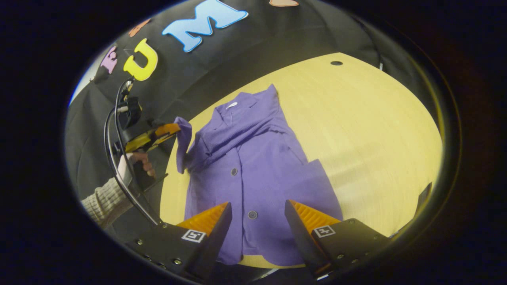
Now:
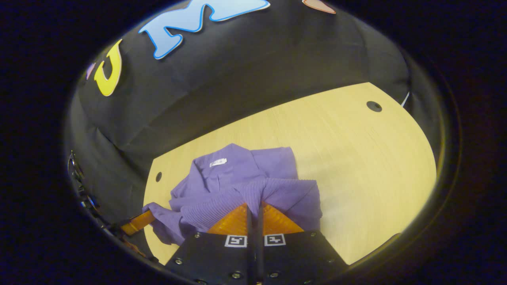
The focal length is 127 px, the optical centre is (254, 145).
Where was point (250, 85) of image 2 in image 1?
[248, 62]
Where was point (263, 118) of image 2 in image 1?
[261, 82]
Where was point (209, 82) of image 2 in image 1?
[223, 63]
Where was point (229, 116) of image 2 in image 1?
[238, 84]
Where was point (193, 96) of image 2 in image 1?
[213, 72]
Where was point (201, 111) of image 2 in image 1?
[219, 82]
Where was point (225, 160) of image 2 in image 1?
[236, 102]
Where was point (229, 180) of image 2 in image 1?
[238, 113]
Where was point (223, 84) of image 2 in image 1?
[231, 63]
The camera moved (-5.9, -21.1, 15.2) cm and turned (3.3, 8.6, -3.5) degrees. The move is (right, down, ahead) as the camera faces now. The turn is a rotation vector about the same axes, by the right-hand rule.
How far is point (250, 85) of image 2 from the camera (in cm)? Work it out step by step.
Same point in image 1: (248, 62)
Lens distortion: too large to triangulate
Depth by eye ≈ 32.7 cm
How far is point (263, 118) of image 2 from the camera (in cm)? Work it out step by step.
Same point in image 1: (261, 82)
Lens distortion: too large to triangulate
Depth by eye ≈ 39.6 cm
